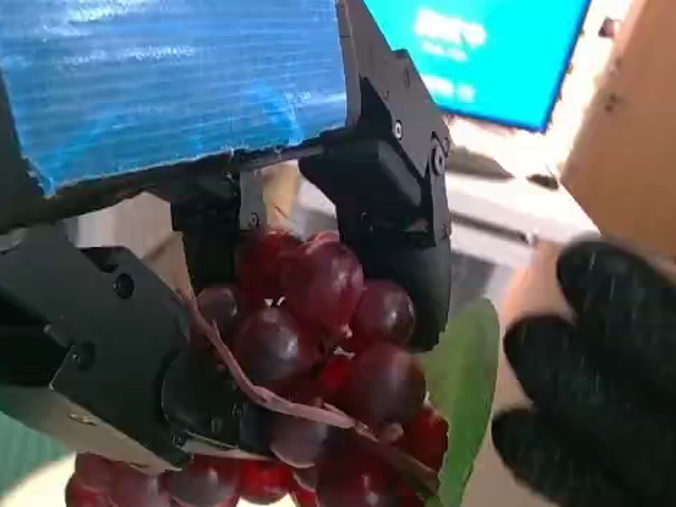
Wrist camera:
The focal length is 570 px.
Query: Need depth of the spot at [500, 191] from the camera. I need it in meters. Answer in a sentence.
Result: Its depth is about 1.27 metres.
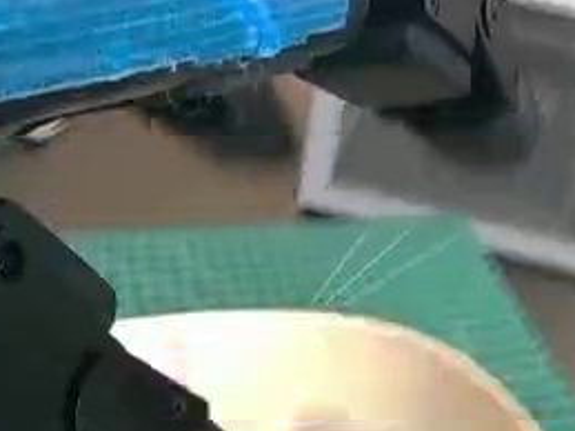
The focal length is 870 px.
Query: Need depth of the spot at [340, 416] from the camera. I need it in meters. Answer in a sentence.
Result: Its depth is about 0.36 metres.
